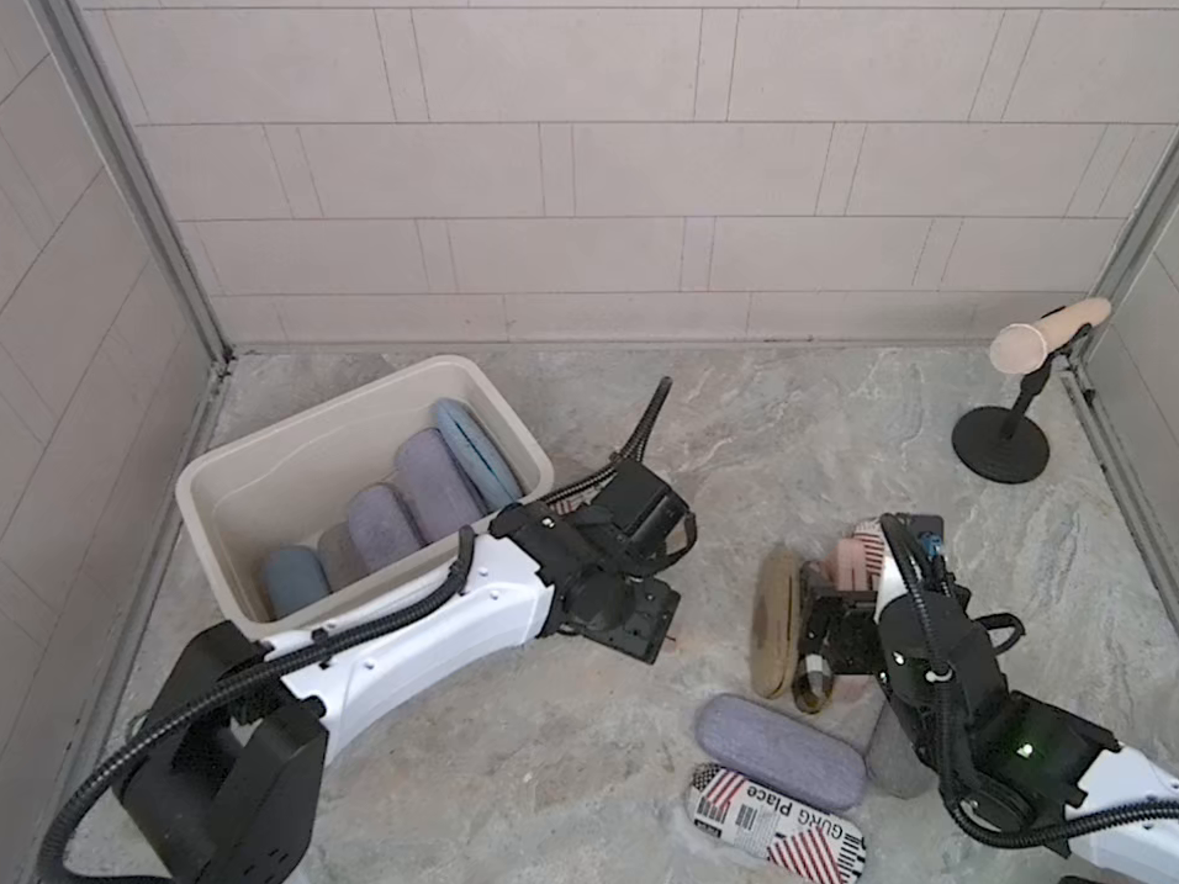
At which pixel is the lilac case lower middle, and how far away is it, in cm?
(380, 527), 95.2 cm
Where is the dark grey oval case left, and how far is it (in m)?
(340, 555), 0.973 m
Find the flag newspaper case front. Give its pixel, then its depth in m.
(743, 814), 0.809 m
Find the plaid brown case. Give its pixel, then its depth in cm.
(813, 679), 86.4 cm
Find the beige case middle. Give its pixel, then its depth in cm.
(777, 657), 87.9 cm
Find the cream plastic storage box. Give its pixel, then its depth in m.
(278, 487), 0.915 m
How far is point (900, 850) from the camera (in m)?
0.819
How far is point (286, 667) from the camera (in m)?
0.460
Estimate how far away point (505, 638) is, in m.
0.570
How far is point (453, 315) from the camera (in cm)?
122.4
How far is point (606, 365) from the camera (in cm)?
121.3
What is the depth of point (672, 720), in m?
0.894
